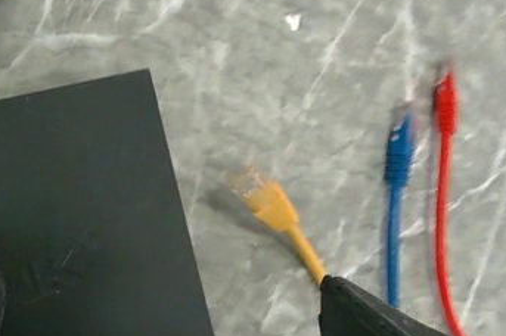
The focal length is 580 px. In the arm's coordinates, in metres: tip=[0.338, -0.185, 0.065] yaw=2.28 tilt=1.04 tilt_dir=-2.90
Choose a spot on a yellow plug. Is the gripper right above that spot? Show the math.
Yellow plug: at (264, 198)
Going straight down, the gripper lands at: (107, 277)
Offset right in the image: about 0.085 m
Offset up in the image: about 0.026 m
Image right, in the arm's axes = (cos(yaw), sin(yaw)) = (cos(2.28), sin(2.28)) = (-0.651, 0.759)
Image up, in the arm's axes = (-sin(yaw), cos(yaw)) = (-0.759, -0.651)
Move = offset right * image right + offset up * image up = 0.085 * (-0.651, 0.759) + 0.026 * (-0.759, -0.651) = (-0.075, 0.048) m
New position = tip + move = (0.338, -0.185) + (-0.075, 0.048) = (0.263, -0.137) m
Length of the move = sqrt((-0.075)^2 + 0.048^2) = 0.089 m
Lined up (within 0.02 m)? 0.089 >= 0.02, so no
